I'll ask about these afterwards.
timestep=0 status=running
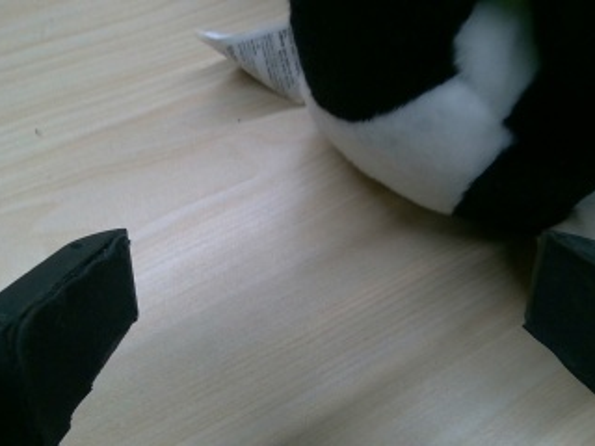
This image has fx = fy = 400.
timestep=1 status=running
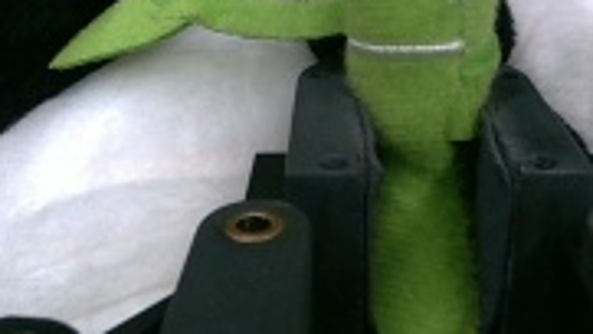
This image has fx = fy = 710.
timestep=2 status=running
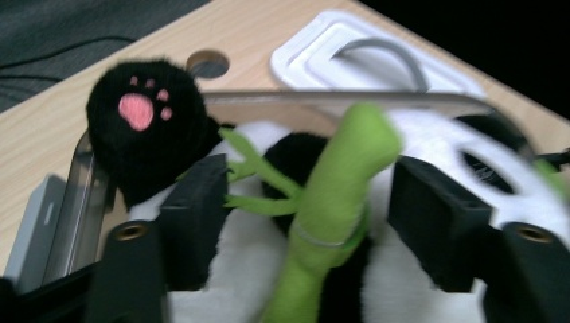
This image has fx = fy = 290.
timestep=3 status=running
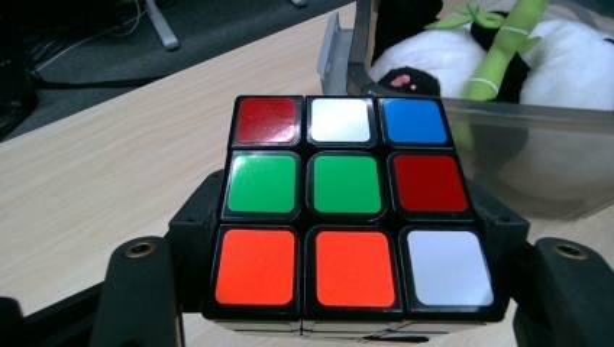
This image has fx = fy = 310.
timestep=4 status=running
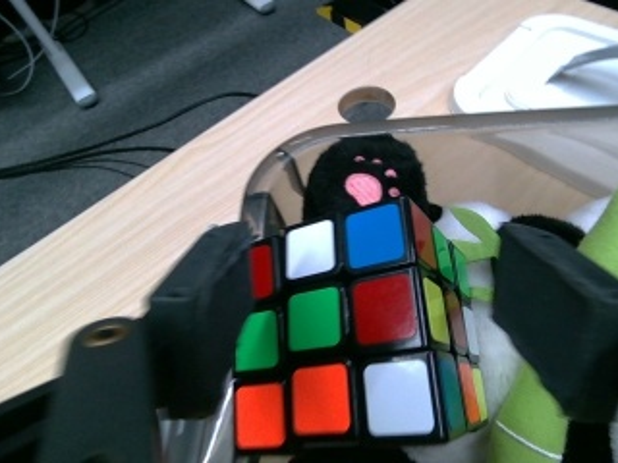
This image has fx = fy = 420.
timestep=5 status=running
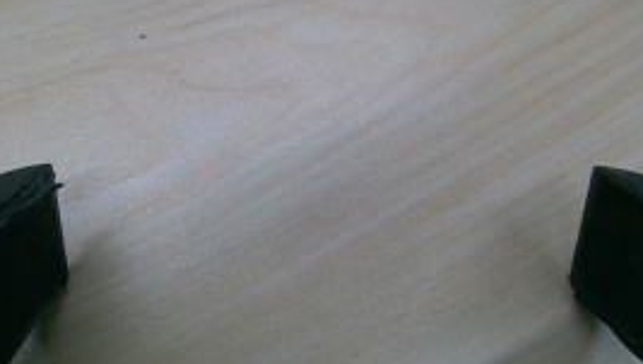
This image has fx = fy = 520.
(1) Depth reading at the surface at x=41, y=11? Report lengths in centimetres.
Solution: 11.6
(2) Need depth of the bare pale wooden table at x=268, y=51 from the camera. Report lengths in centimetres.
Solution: 11.7
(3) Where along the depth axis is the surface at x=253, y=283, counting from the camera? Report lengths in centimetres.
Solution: 9.7
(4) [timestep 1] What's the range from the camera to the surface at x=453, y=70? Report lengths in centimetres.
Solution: 8.5
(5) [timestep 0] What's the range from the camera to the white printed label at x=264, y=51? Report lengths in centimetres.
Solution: 18.3
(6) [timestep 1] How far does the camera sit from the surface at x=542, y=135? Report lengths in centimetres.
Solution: 7.9
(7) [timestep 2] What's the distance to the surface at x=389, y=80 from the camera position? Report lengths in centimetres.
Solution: 36.1
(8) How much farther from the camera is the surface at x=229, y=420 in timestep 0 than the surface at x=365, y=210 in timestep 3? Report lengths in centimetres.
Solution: 6.0
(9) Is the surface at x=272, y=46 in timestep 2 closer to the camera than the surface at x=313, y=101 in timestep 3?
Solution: No
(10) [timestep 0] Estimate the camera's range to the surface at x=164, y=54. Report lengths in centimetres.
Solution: 21.8
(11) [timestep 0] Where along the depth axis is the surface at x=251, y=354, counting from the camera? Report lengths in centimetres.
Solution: 14.5
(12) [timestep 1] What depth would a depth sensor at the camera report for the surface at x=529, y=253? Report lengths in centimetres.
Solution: 7.6
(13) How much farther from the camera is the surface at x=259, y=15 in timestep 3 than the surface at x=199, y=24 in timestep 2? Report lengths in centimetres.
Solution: 136.2
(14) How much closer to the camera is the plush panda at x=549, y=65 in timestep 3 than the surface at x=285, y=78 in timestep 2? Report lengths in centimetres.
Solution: 13.1
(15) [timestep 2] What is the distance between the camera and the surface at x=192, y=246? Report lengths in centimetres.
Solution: 6.9
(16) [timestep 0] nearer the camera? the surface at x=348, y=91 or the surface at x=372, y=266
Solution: surface at x=348, y=91
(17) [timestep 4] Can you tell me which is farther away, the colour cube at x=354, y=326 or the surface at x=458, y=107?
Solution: surface at x=458, y=107
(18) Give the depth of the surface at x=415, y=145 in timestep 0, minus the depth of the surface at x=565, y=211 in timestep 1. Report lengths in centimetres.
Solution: 4.2
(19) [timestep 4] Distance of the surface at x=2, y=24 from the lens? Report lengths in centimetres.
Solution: 170.5
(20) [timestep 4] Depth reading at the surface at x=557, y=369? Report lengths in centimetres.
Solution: 7.0
